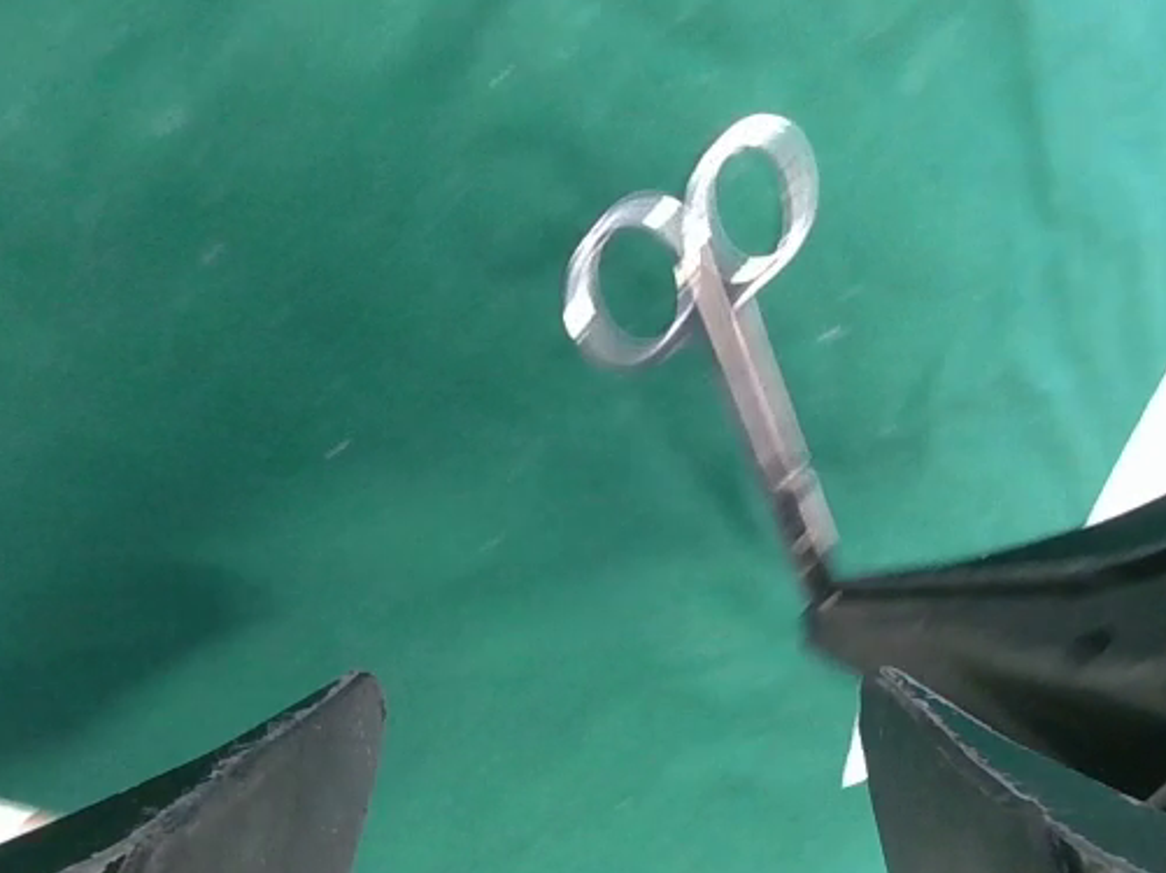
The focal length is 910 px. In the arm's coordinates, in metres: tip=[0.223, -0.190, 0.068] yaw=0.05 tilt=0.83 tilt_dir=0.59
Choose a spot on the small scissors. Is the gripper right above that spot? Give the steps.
Small scissors: pixel (673, 224)
Going straight down, the gripper lands at: (432, 560)
Error right in the image ≈ 0.067 m
Error up in the image ≈ 0.061 m
Image right, in the arm's axes = (cos(yaw), sin(yaw)) = (cos(0.05), sin(0.05)) = (0.999, 0.050)
Image up, in the arm's axes = (-sin(yaw), cos(yaw)) = (-0.050, 0.999)
Move = error right · image right + error up · image up = 0.067 · (0.999, 0.050) + 0.061 · (-0.050, 0.999) = (0.064, 0.064) m
New position = tip + move = (0.223, -0.190) + (0.064, 0.064) = (0.287, -0.126) m
Length of the move = √(0.064² + 0.064²) = 0.091 m
Lined up (within 0.02 m)? 0.091 ≥ 0.02, so no
